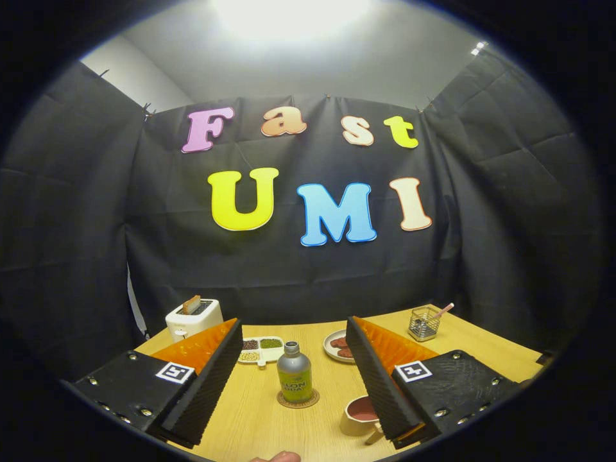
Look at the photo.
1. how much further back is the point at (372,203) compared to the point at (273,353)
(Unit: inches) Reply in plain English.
Around 15.6 in, I think.
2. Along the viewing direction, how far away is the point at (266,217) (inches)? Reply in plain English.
I'd say 31.2 in.
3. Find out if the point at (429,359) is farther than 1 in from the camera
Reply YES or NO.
YES.
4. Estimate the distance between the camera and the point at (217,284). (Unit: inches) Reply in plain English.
It's about 29.1 in away.
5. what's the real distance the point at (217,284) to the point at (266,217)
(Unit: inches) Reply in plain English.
Best guess: 14.0 in.
